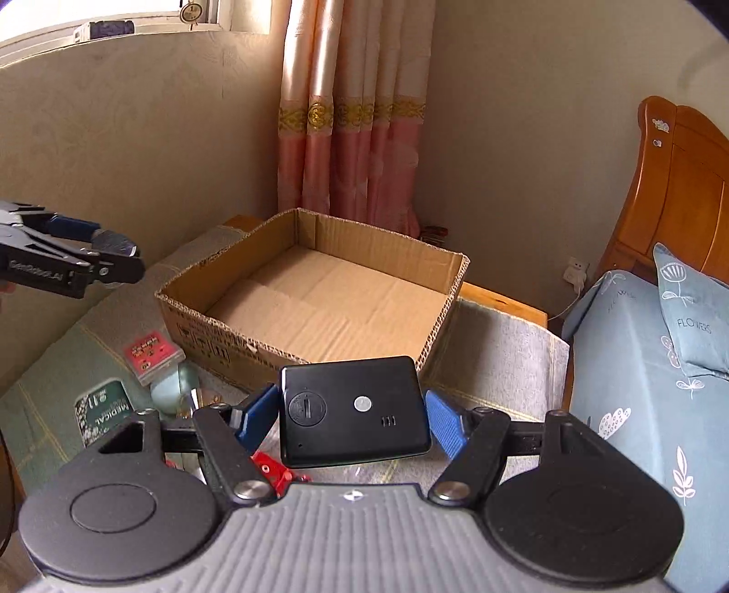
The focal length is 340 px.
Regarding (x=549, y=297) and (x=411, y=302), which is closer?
(x=411, y=302)

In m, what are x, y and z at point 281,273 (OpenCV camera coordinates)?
(-0.095, -0.052, 0.436)

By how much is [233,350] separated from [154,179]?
349mm

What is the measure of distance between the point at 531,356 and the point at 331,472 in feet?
0.898

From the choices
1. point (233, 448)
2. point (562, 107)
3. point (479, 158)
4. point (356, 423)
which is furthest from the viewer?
point (479, 158)

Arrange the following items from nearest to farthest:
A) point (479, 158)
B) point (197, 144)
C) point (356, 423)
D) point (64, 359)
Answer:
point (356, 423) → point (64, 359) → point (197, 144) → point (479, 158)

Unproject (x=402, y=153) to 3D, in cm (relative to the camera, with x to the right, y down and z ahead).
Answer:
(13.6, -44.8, 87.7)

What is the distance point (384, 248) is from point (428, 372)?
0.588ft

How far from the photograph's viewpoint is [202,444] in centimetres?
7.3

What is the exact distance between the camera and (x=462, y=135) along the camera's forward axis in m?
1.027

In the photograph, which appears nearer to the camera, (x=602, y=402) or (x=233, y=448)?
(x=233, y=448)

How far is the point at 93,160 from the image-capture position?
312mm

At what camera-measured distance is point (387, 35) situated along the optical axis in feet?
1.842

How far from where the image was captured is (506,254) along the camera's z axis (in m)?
1.206

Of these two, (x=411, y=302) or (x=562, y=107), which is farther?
(x=562, y=107)

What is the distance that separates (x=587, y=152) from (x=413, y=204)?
2.305 ft

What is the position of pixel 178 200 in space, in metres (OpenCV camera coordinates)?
(-0.292, -0.187, 0.486)

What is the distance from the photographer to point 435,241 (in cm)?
123.7

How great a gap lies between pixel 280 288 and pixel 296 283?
22mm

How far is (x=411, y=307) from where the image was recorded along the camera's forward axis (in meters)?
0.405

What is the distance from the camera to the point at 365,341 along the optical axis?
0.348 metres

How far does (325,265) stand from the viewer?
45.8 centimetres

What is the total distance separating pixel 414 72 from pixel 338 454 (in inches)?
37.10
